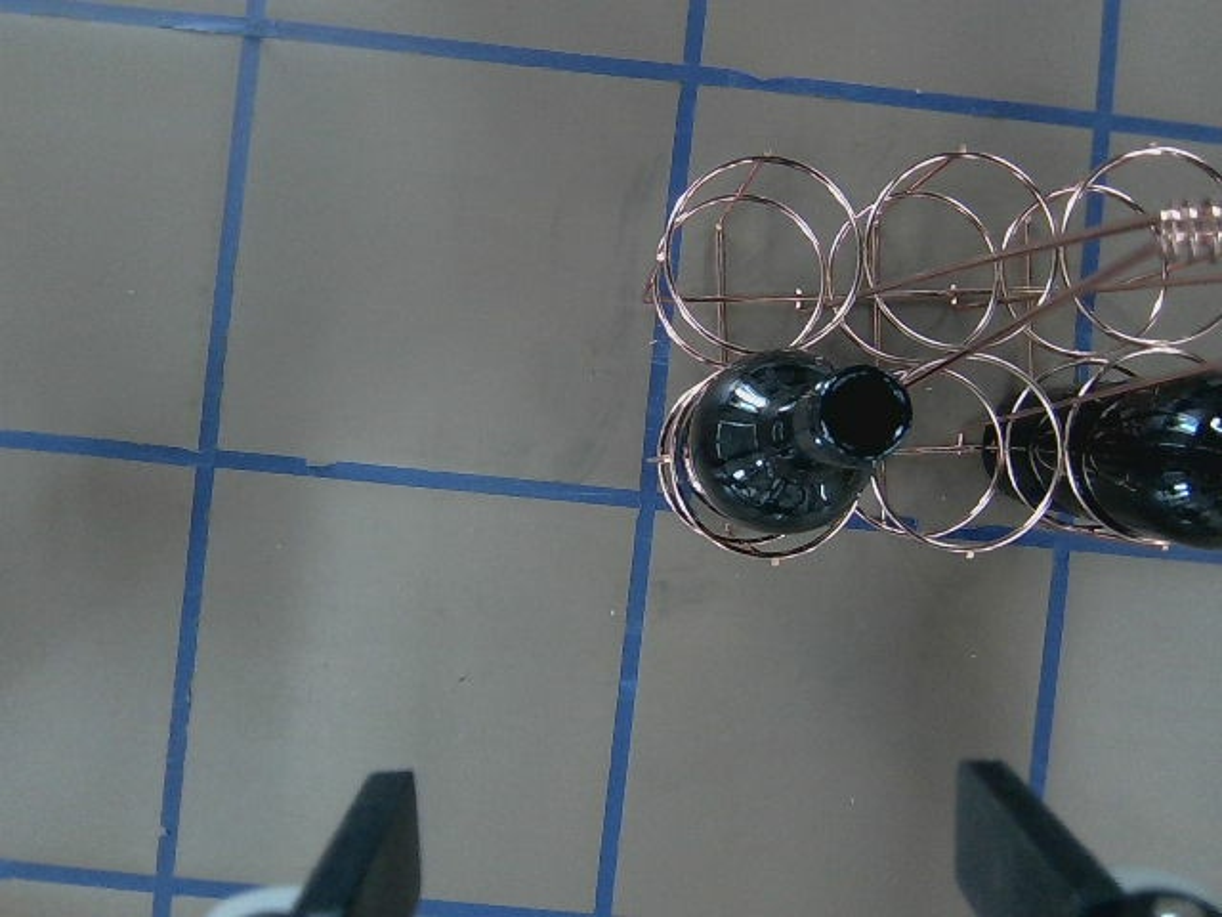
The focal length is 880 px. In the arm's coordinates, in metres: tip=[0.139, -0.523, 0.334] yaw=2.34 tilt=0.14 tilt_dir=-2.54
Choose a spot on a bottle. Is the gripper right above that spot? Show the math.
Bottle: at (812, 421)
Going straight down, the gripper lands at: (627, 590)
Offset right in the image ~ 0.046 m
Offset up in the image ~ 0.071 m
Image right, in the arm's axes = (cos(yaw), sin(yaw)) = (cos(2.34), sin(2.34)) = (-0.696, 0.718)
Image up, in the arm's axes = (-sin(yaw), cos(yaw)) = (-0.718, -0.696)
Move = offset right * image right + offset up * image up = 0.046 * (-0.696, 0.718) + 0.071 * (-0.718, -0.696) = (-0.083, -0.016) m
New position = tip + move = (0.139, -0.523) + (-0.083, -0.016) = (0.056, -0.539) m
Distance to move = sqrt((-0.083)**2 + (-0.016)**2) = 0.085 m
Lined up (within 0.02 m)? 0.085 >= 0.02, so no
